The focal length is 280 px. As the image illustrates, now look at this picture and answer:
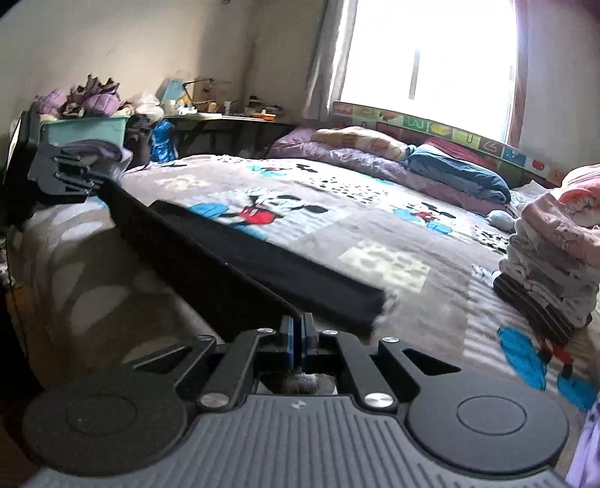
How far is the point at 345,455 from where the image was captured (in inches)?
1.61

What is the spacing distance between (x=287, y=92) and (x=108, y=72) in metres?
1.309

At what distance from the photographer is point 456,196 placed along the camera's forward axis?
43.12 inches

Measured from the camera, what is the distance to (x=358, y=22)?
4.815 feet

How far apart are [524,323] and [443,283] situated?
15.9cm

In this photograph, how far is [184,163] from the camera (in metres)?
0.930

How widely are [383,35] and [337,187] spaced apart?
1.480 m

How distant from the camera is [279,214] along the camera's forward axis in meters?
0.561

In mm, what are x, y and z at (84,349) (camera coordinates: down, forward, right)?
(96, 211, -214)

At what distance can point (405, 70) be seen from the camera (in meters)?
1.484

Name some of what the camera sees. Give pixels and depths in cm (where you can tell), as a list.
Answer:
- bed (375,233): 55.5 cm
- black garment (210,259)

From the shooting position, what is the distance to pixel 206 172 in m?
0.851

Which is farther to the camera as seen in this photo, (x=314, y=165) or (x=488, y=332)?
(x=314, y=165)

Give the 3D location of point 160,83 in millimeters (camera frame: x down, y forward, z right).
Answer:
(-1170, 1495, -931)

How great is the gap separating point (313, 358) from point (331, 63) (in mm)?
1976

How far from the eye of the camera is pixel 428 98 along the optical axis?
1.489 metres

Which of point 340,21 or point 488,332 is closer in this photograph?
point 488,332

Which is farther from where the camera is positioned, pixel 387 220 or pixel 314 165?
pixel 314 165
